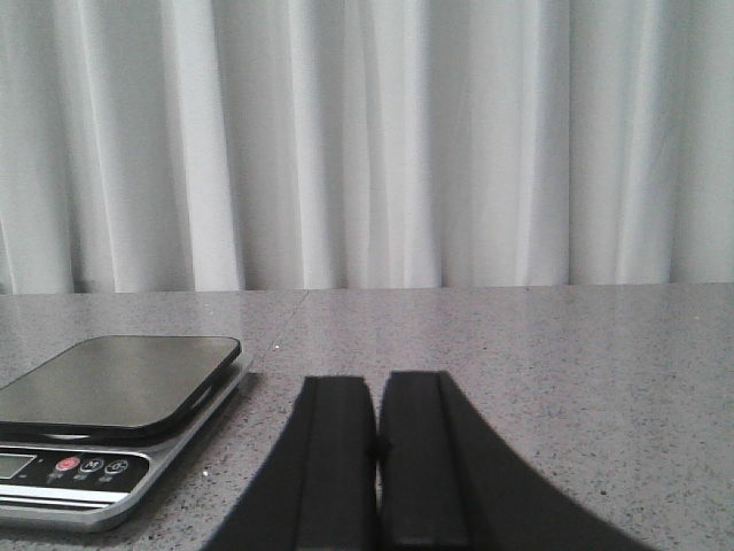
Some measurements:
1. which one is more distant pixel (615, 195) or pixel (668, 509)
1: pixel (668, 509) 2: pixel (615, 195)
2
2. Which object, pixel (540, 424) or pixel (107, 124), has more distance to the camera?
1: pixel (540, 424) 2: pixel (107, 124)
2
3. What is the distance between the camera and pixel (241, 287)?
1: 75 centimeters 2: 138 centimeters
1
